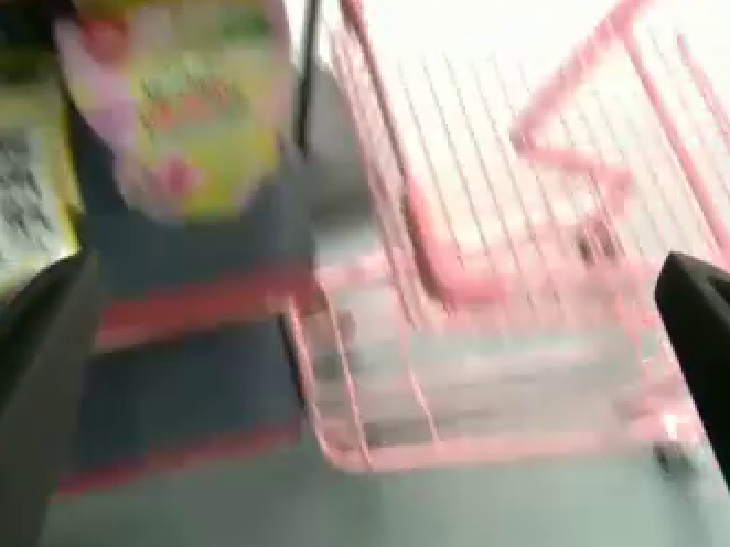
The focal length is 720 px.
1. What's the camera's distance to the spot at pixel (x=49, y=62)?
68.2 cm
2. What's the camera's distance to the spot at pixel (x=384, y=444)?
105.5 cm
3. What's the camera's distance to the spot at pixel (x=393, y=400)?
107.5 cm
